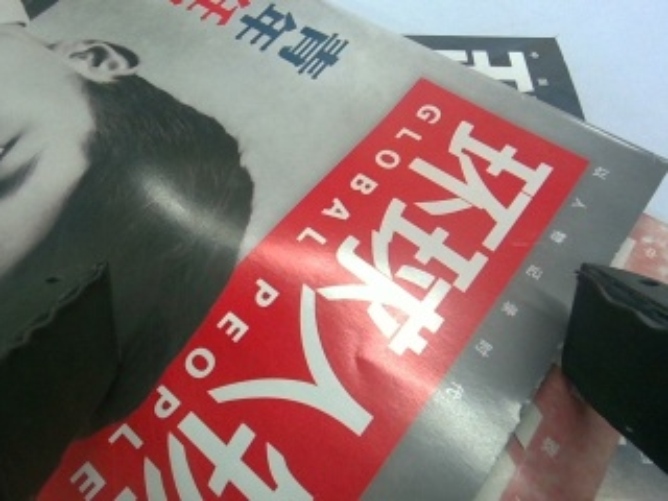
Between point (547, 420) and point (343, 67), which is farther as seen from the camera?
point (343, 67)

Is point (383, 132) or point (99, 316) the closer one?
point (99, 316)

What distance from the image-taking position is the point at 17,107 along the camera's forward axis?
0.11 metres

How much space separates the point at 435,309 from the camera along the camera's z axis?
99mm

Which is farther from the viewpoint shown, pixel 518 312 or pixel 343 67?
pixel 343 67

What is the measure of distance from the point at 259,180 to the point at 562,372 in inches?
2.81

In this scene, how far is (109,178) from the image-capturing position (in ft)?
0.33

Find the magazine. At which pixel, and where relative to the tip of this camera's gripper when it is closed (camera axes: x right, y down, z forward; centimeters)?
(203, 228), offset (-2.8, -1.1, -1.7)

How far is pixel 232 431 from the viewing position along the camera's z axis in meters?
0.08

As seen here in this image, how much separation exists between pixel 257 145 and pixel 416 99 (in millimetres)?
47

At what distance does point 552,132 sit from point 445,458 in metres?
0.09

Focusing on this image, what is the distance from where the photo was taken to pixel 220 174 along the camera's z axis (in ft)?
0.33

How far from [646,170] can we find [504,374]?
6.8 centimetres

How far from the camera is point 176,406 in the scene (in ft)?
0.26

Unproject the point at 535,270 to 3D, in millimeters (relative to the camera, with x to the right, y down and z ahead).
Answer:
(40, 4, 94)

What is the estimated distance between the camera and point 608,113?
0.579 ft

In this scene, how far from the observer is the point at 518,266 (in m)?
0.10

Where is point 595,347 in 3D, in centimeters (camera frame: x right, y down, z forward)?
(4.3, 1.6, 7.8)
